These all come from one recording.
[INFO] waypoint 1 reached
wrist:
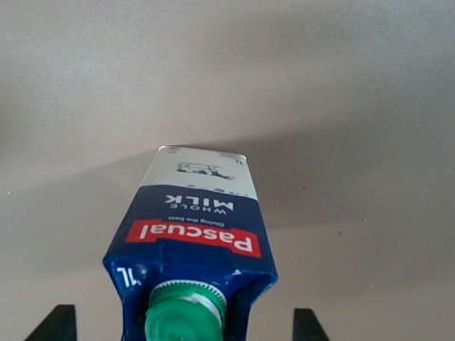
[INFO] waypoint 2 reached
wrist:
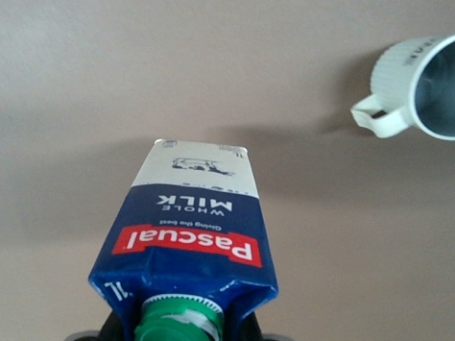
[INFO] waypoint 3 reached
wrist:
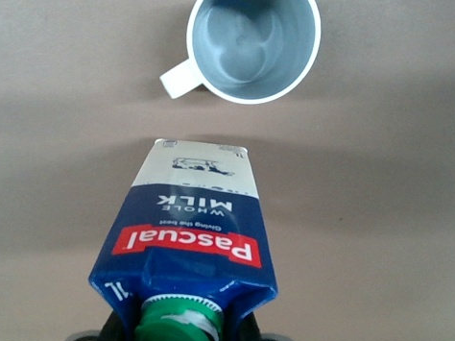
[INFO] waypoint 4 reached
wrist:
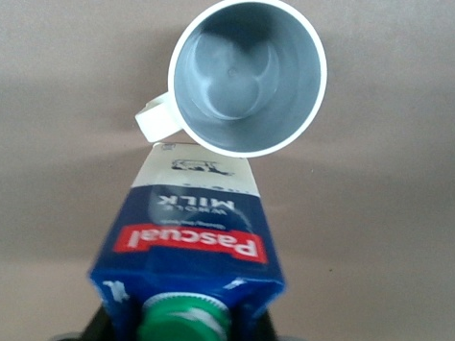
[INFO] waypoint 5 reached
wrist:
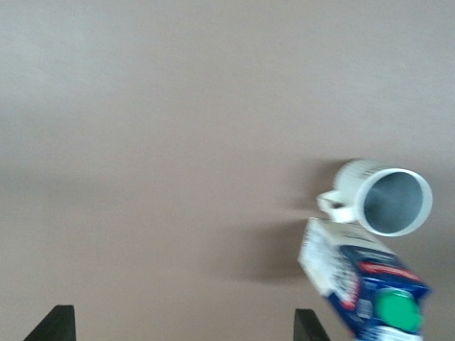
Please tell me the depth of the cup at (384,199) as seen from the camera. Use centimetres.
53.0 centimeters, roughly.
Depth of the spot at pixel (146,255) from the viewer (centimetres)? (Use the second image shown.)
Somewhere near 13.6 centimeters.
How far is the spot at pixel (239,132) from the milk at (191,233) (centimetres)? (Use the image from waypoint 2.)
They're about 26.1 centimeters apart.
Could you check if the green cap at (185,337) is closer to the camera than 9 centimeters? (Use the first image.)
nope
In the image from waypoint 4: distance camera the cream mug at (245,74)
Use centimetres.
Depth: 28.6 centimeters.
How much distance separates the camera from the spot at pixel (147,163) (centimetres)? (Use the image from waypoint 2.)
22.8 centimeters, roughly.
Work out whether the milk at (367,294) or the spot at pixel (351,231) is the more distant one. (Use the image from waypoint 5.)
The spot at pixel (351,231) is more distant.
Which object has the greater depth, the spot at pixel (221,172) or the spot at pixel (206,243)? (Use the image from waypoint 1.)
The spot at pixel (221,172) is deeper.
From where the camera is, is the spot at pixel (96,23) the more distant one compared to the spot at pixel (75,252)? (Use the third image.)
nope
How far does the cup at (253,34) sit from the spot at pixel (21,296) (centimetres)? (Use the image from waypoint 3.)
About 36.8 centimeters apart.
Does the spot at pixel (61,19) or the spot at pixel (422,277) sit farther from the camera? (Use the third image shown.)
The spot at pixel (422,277) is further.
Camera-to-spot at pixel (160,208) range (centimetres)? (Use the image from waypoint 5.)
Somewhere near 53.4 centimeters.
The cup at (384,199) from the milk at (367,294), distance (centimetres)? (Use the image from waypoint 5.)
Straight line: 20.2 centimeters.
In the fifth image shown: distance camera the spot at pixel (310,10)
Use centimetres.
Estimated at 49.3 centimeters.
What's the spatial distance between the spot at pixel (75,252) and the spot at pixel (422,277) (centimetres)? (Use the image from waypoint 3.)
They're about 37.8 centimeters apart.
